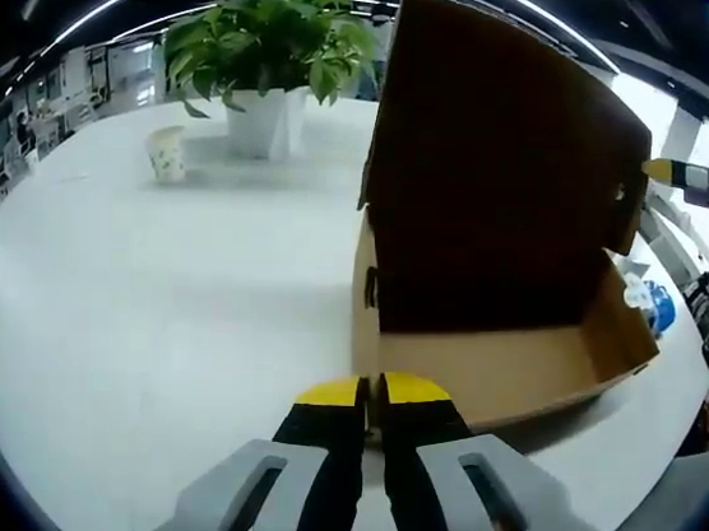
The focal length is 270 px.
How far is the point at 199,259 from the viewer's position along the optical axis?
0.841ft

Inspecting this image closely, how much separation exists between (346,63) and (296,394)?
1.603 feet

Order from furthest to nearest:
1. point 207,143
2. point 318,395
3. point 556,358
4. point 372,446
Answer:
point 207,143 → point 556,358 → point 372,446 → point 318,395

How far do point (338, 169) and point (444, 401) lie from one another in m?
0.398

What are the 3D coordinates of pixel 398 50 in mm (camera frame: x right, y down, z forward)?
(25, -128, 121)

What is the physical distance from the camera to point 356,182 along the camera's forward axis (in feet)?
1.306

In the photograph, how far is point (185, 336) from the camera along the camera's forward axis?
0.195 m

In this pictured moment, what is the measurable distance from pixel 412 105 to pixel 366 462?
9.35 inches

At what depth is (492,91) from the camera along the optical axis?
0.437 feet

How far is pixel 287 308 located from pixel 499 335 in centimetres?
19.6

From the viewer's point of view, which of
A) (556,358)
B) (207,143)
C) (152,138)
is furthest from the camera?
(207,143)

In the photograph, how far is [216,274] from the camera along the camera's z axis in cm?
24.6

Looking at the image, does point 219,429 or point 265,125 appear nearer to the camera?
point 219,429

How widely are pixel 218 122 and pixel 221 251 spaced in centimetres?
50.3

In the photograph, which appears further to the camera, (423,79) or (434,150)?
(434,150)

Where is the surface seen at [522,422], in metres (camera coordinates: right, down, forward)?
(0.142, 0.137, 0.170)

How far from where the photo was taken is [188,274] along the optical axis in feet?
0.788

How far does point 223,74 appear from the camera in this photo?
27.8 cm

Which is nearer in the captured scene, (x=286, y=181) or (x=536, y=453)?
(x=536, y=453)

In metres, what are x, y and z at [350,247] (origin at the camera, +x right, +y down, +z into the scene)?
(-0.005, -0.020, 0.296)

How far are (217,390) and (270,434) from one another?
0.053 metres

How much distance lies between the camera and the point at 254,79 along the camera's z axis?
11.67 inches

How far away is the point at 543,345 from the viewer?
215mm
